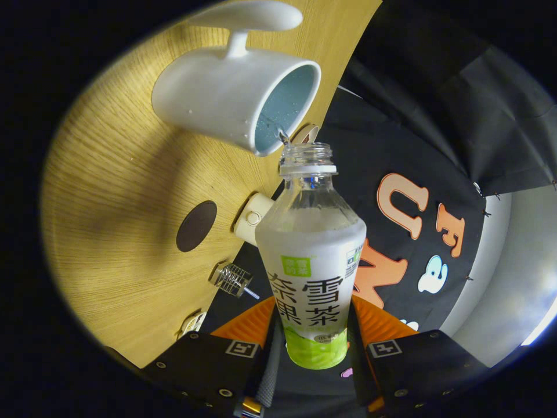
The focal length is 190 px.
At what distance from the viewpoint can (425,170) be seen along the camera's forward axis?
755 mm

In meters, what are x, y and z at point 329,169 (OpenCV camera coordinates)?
(0.024, -0.022, 0.087)

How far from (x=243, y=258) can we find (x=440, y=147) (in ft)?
3.95

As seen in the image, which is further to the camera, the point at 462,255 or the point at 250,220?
the point at 462,255

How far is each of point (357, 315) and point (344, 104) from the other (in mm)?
1023

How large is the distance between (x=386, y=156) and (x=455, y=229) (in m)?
0.64

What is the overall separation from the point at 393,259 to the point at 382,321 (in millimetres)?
733

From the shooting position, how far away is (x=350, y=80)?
27.43 inches

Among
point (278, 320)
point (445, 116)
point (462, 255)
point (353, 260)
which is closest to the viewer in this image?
point (353, 260)

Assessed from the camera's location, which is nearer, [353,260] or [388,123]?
[353,260]

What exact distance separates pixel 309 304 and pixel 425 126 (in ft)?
3.62

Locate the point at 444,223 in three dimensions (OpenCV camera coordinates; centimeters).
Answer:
(85.3, 7.8, 71.4)

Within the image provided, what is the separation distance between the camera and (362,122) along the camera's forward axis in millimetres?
781

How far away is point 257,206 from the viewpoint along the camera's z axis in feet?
1.41

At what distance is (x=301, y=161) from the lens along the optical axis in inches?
3.49

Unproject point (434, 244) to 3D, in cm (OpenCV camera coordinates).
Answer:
(75.5, 19.7, 69.1)

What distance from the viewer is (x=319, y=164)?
87 mm

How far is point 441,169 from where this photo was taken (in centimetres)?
76.5

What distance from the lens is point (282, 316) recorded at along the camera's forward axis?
0.350 ft

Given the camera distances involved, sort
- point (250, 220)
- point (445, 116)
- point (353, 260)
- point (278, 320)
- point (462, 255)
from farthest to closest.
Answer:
point (462, 255) > point (445, 116) > point (250, 220) > point (278, 320) > point (353, 260)

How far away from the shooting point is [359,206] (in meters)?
0.71

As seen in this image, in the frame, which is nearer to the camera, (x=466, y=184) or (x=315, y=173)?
(x=315, y=173)

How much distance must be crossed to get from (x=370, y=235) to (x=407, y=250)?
0.693 feet
